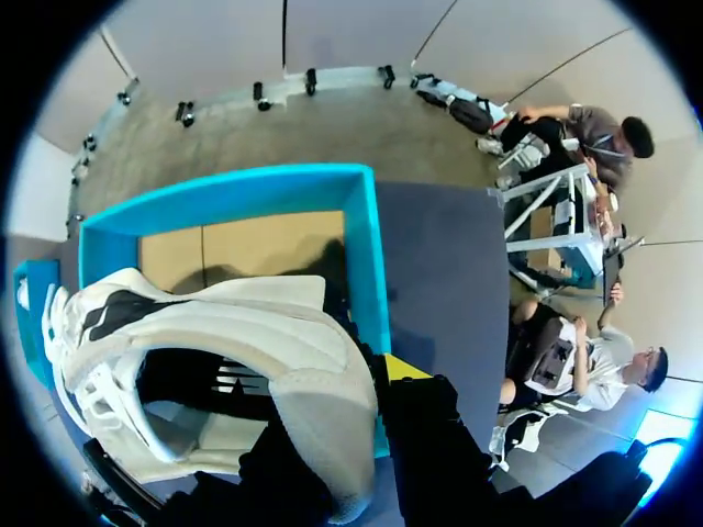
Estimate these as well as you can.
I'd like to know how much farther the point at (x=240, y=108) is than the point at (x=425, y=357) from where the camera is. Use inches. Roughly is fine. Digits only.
24
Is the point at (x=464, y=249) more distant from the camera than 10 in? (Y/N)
Y
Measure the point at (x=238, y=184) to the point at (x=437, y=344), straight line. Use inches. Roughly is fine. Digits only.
14
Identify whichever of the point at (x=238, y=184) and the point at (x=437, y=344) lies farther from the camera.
point at (x=437, y=344)
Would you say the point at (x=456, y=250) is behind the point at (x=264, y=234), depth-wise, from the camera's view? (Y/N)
Y
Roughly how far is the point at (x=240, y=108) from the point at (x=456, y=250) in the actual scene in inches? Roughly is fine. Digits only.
55
